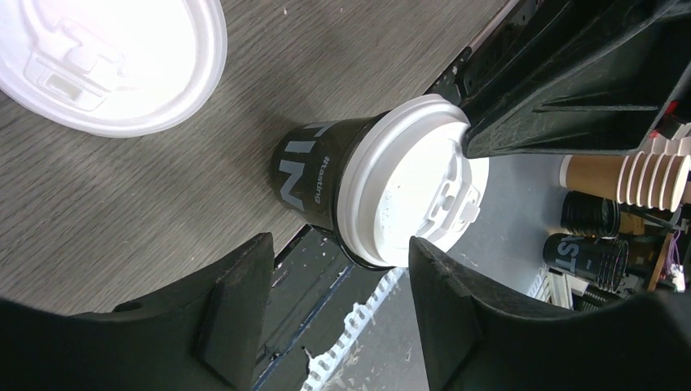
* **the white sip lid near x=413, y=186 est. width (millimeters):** 81
